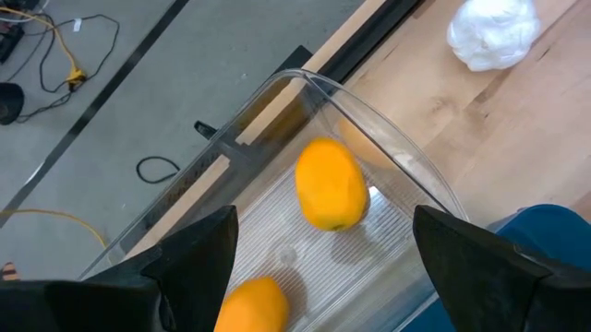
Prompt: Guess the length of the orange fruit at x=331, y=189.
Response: Approx. 7.3 cm.

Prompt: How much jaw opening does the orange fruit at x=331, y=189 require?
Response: Approx. 5.1 cm.

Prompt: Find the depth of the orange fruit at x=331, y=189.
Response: Approx. 21.8 cm.

